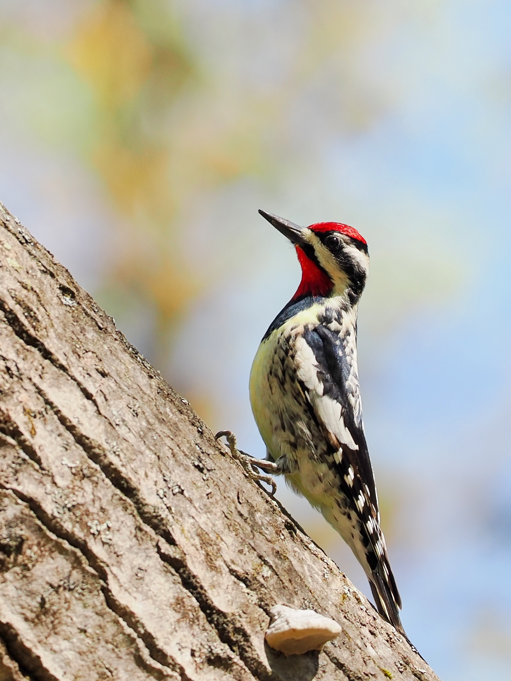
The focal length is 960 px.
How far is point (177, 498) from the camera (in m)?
0.265
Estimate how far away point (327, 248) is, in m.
0.473
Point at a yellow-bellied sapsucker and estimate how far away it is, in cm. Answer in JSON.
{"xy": [325, 397], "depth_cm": 40.0}
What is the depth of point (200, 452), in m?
0.277
